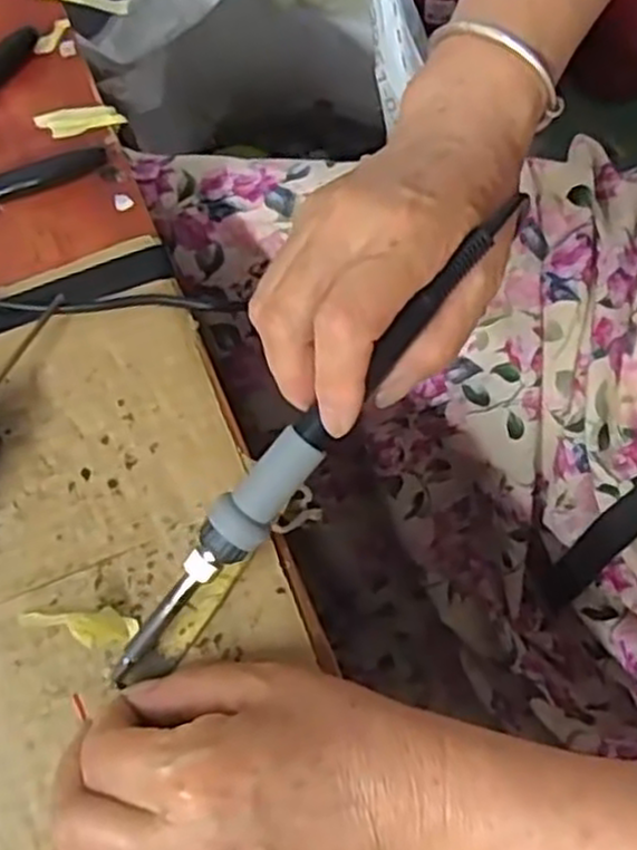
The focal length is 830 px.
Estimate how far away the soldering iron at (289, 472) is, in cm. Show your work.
Opposite edges: (502, 207), (139, 681)
Physical size across the view ≈ 21.4 cm
Apparent size = sqrt((502 - 139)^2 + (681 - 207)^2) = 597 px
Distance from the camera = focal length * physical size / apparent size = 830 * 21.4 / 597 = 29.8 cm
